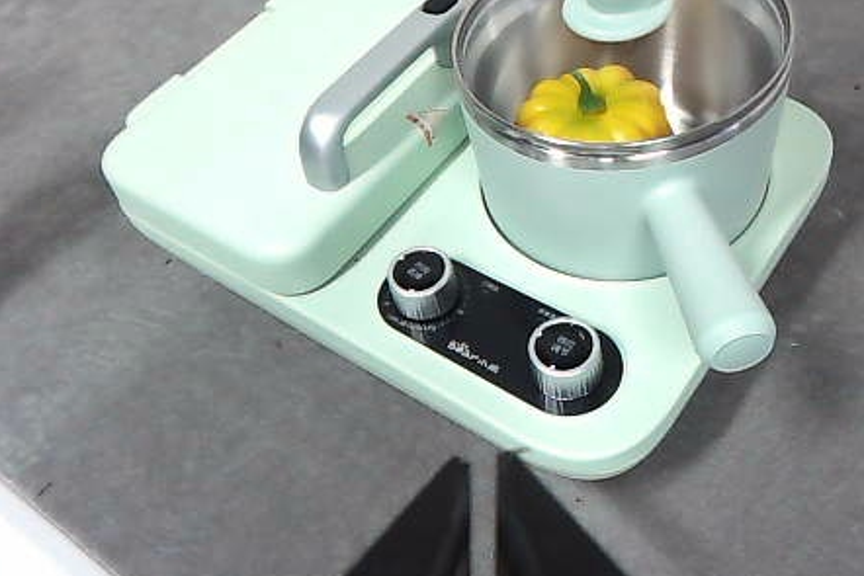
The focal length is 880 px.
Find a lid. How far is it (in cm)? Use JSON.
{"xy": [679, 8], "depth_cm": 42.1}
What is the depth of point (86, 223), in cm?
59.6
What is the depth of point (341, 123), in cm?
44.0
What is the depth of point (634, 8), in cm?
38.7
